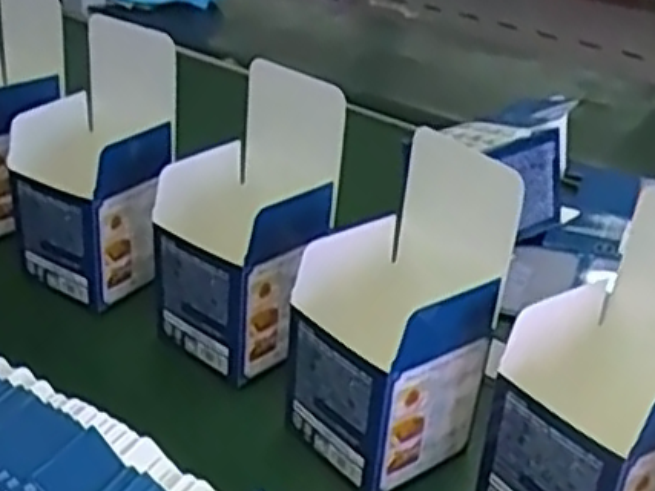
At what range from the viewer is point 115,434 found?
418 mm

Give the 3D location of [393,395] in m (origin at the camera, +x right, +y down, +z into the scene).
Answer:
(0.035, 0.079, 0.497)

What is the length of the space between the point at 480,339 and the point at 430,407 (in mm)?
47

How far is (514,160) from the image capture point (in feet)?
2.369

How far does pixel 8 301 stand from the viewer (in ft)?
2.298

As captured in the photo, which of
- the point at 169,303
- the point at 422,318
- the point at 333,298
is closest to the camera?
the point at 422,318

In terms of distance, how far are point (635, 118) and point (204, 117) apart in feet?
1.900

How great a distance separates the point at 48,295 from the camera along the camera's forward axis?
2.312 feet

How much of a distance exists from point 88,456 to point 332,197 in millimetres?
253

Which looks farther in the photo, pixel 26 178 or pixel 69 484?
pixel 26 178

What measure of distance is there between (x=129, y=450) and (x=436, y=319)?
0.174 metres

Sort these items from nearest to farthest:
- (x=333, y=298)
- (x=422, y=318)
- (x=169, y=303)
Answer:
(x=422, y=318) → (x=333, y=298) → (x=169, y=303)

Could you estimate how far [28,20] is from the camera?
772mm

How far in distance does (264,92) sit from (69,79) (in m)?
0.170

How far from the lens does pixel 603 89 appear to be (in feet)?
3.482

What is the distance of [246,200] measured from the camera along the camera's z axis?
66.2 centimetres

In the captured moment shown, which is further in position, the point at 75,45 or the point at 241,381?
the point at 75,45

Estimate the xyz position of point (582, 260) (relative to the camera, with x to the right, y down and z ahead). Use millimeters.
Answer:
(195, 11, 730)

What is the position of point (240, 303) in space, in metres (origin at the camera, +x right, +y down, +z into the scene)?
(-0.054, 0.035, 0.578)

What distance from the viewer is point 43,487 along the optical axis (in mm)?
385

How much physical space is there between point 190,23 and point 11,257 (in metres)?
0.549

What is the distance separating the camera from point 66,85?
27.65 inches

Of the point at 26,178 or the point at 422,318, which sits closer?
the point at 422,318
